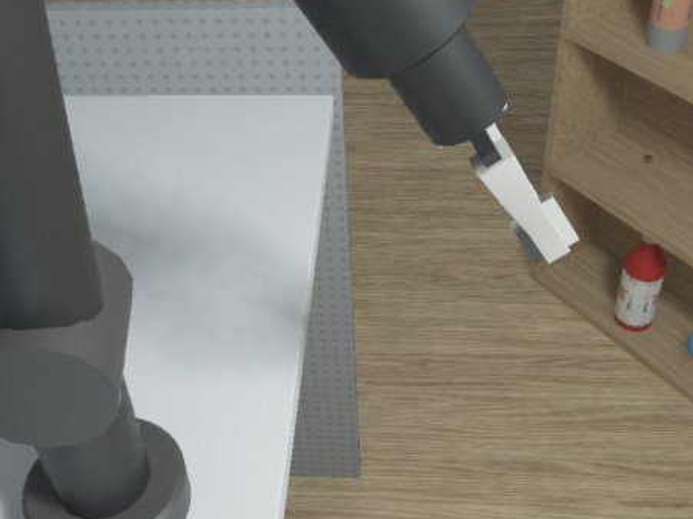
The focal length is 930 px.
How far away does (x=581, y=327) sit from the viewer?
1.783 m

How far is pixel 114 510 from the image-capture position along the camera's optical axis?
61.7 cm

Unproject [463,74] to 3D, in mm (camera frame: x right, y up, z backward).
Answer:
(53, 84, -424)

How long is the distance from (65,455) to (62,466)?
0.013 meters

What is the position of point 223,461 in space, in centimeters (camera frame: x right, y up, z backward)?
(-9.1, -14.9, -69.2)

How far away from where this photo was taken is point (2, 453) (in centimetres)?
70.3

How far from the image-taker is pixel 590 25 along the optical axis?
4.931ft

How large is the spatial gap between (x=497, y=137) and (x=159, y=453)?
32.8 centimetres

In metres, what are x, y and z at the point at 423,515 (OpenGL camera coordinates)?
(0.121, -0.405, -1.500)

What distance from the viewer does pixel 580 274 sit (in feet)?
6.121

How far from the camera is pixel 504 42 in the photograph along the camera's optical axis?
257.6 centimetres

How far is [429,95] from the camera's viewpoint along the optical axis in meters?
0.427

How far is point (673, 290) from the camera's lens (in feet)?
5.933

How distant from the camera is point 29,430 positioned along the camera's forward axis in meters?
0.530
